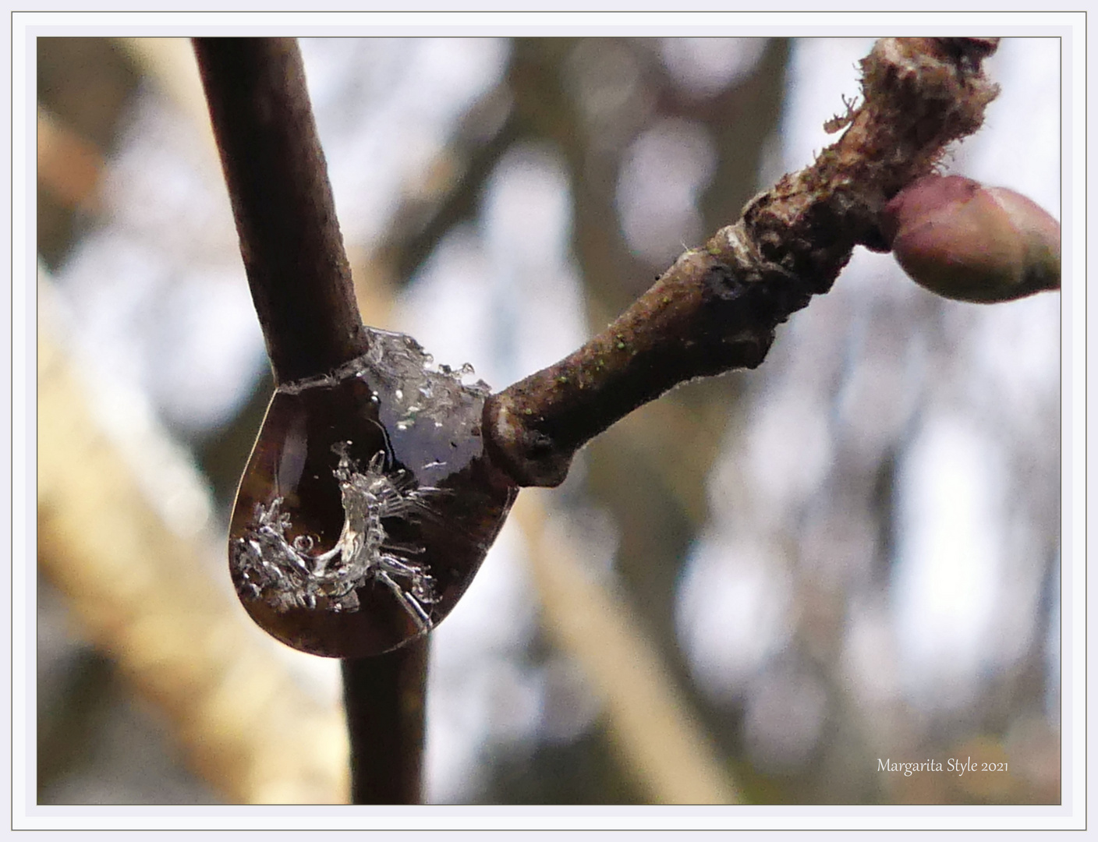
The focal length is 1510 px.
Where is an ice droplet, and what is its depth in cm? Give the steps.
Location: (365, 504)
Opposite edges: (301, 649), (430, 359)
Apparent span = sqrt((430 - 301)^2 + (649 - 359)^2) = 317 px
Physical span: about 1.0 cm
Distance from the camera = focal length * physical span / apparent span = 1510 * 1.0 / 317 = 4.8 cm
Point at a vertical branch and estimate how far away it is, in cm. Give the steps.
Location: (309, 330)
Opposite edges: (249, 38), (403, 801)
Apparent span = sqrt((403 - 249)^2 + (801 - 38)^2) = 778 px
Physical span: about 2.2 cm
Distance from the camera = focal length * physical span / apparent span = 1510 * 2.2 / 778 = 4.3 cm
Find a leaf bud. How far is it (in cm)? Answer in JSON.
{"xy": [973, 239], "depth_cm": 3.8}
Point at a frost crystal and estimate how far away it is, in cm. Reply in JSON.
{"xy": [347, 556], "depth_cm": 4.8}
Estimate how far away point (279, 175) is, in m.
0.042
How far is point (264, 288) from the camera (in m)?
0.044
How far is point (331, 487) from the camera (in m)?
0.048
